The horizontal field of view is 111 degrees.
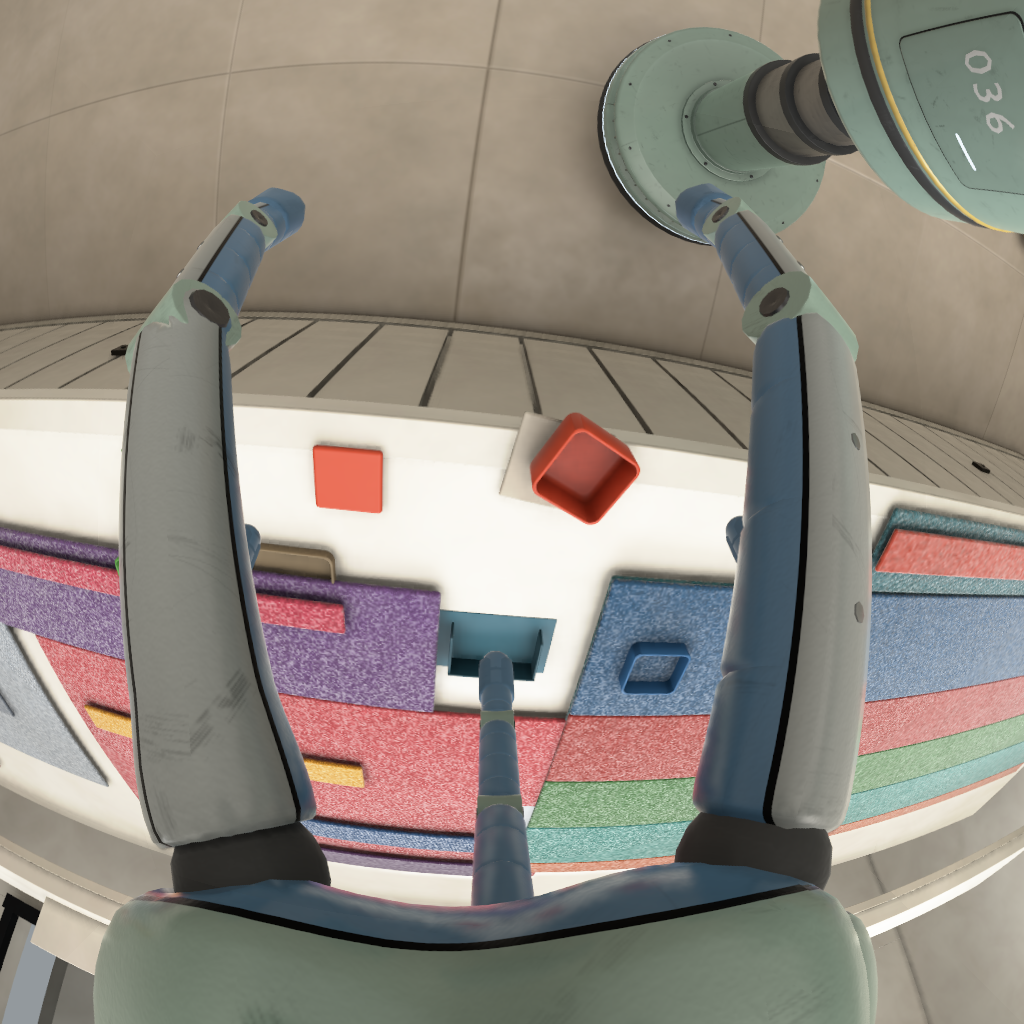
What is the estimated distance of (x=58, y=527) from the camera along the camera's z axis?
0.488 meters

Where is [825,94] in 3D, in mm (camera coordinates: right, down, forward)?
(345, -459, 377)

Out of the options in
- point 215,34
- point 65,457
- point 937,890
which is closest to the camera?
point 65,457

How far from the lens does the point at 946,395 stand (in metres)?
1.241

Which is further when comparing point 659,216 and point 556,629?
point 659,216

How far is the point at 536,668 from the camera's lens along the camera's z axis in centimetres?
57.3

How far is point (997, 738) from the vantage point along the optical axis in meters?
0.883

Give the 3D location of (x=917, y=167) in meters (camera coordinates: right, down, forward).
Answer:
(0.323, -0.275, 0.267)

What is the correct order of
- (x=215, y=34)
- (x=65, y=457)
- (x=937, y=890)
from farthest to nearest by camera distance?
(x=937, y=890) > (x=215, y=34) > (x=65, y=457)

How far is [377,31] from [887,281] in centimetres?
140.0

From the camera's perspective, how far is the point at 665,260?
3.535 ft

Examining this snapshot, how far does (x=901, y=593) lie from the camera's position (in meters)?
0.567

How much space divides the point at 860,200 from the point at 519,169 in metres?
0.871

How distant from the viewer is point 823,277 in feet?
3.554

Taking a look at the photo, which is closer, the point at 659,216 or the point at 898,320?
the point at 659,216

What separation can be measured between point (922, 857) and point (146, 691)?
3911 millimetres

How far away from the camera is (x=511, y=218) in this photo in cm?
102.6

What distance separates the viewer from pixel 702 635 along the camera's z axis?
0.566 meters

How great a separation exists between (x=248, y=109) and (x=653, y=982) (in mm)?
1383

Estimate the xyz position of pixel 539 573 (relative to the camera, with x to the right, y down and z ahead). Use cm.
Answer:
(2.8, 6.3, 53.7)

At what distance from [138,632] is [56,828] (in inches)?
150.52

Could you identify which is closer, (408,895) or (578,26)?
(578,26)

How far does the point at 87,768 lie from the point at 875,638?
1467 mm
